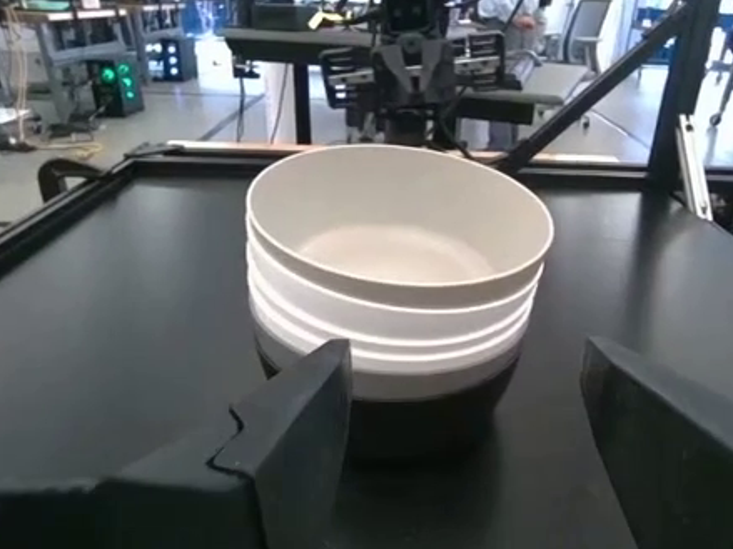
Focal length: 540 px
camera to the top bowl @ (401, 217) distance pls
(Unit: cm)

35.9 centimetres

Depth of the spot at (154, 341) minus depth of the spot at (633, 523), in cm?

32.4 centimetres

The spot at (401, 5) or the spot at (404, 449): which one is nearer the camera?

the spot at (404, 449)

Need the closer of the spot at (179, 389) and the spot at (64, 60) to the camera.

the spot at (179, 389)

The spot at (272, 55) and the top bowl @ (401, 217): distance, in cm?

103.2 centimetres

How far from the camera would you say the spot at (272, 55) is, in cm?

125.2 centimetres

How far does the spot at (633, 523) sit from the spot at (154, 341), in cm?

37.8 centimetres

